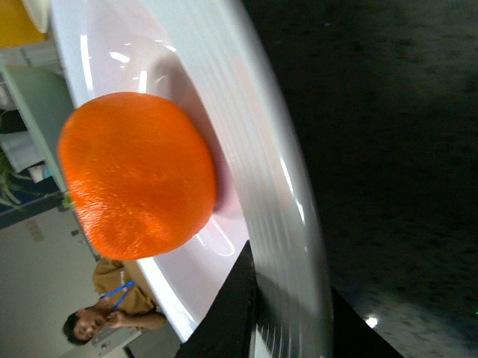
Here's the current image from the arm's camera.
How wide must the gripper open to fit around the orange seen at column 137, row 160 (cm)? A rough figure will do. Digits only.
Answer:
6
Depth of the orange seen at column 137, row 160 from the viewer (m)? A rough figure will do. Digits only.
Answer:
0.11
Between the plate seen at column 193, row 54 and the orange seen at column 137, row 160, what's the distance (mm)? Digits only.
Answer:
59
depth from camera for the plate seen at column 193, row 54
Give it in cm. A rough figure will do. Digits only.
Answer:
6
